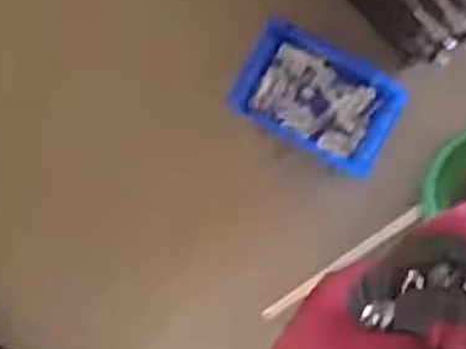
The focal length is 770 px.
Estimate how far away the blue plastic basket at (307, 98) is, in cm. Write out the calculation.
Edges: (246, 58), (389, 136)
True size ~ 26.7 cm
Size in the image = sqrt((389 - 246)**2 + (136 - 58)**2) = 163 px
Distance = focal length * true size / size in the image = 770 * 26.7 / 163 = 126.1 cm
